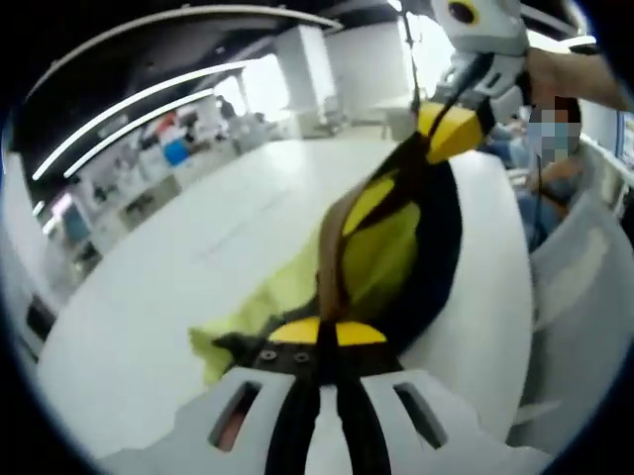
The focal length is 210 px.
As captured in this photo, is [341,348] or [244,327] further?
[244,327]

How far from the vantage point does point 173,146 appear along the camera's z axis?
172.2 cm

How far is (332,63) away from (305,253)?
527.5 cm

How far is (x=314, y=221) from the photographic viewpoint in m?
0.415

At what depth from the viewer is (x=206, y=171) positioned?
1.995 m

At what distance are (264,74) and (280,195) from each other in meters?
5.342

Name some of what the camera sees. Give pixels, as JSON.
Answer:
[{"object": "garment", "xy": [396, 247]}]

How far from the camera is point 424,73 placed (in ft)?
9.343

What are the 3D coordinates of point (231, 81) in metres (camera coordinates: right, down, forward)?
(-2.653, -4.242, 4.407)

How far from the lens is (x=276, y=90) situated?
164.60 inches

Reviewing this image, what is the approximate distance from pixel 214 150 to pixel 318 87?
9.225 feet

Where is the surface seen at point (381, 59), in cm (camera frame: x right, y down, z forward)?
(122.0, -371.6, 331.5)

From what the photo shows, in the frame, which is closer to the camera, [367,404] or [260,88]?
[367,404]

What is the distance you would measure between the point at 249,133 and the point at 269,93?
10.880 ft

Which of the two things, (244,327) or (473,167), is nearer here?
(244,327)

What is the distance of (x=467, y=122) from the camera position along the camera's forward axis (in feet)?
0.332

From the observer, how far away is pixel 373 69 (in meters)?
3.554

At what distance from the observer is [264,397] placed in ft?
0.154
